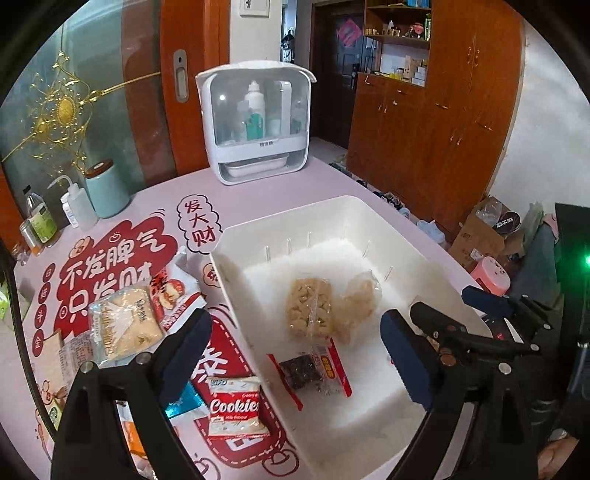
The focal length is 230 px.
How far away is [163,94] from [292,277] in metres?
0.588

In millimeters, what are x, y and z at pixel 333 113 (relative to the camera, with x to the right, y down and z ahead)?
(537, -1857, 2640)

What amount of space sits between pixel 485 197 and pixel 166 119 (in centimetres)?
190.5

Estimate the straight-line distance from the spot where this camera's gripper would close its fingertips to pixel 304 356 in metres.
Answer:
0.145

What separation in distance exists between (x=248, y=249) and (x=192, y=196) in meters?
0.290

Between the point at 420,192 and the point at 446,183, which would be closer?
the point at 446,183

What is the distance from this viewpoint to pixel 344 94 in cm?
232.3

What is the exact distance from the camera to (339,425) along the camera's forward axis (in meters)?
0.196

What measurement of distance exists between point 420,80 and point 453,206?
1.028 m

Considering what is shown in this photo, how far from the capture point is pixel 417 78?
46.65 inches

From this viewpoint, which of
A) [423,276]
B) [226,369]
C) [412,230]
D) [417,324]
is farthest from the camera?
[412,230]

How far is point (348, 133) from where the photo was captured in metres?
2.576

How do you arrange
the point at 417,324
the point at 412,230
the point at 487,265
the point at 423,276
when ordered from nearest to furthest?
the point at 417,324 < the point at 423,276 < the point at 412,230 < the point at 487,265

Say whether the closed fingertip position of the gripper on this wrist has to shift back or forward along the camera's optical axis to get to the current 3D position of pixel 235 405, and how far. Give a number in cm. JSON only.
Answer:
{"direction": "forward", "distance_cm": 6.8}

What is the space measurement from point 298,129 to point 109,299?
0.540 meters

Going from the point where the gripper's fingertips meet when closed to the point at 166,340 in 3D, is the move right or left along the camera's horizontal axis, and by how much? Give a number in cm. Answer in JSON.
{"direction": "left", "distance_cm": 5.3}

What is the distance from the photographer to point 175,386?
0.068 m

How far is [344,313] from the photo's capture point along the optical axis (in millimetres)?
283

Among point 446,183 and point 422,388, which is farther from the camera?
point 446,183

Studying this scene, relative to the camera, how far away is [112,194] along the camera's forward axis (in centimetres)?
42.5

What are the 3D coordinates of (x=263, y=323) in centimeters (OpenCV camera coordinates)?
(-4.0, 9.7, 29.0)

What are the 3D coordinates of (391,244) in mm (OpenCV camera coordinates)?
(144, -9, 315)

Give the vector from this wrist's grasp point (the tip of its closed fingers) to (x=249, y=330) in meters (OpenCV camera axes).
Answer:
(-0.058, 0.069, 0.150)

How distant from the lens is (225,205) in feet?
1.578

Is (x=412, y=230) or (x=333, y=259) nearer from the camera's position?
(x=333, y=259)

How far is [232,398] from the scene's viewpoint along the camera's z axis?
204mm

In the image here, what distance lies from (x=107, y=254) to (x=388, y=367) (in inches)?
21.48
